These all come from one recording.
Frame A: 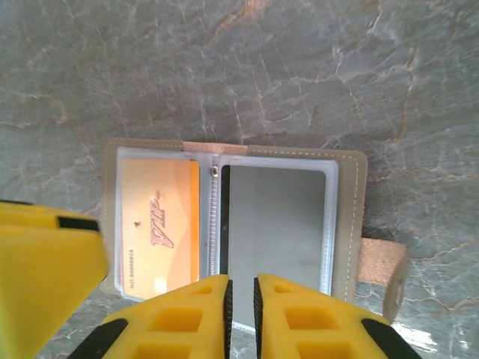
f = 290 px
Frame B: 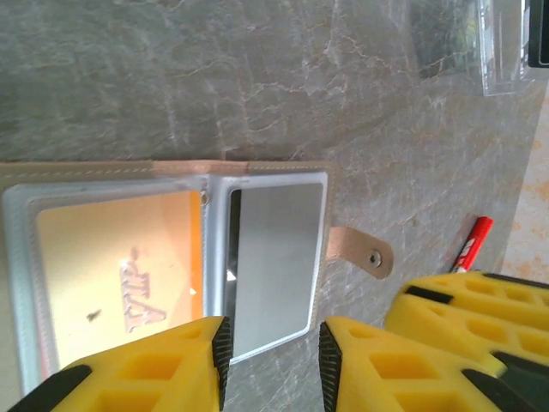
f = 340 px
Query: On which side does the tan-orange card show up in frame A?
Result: left
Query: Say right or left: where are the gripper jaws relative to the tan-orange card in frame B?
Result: right
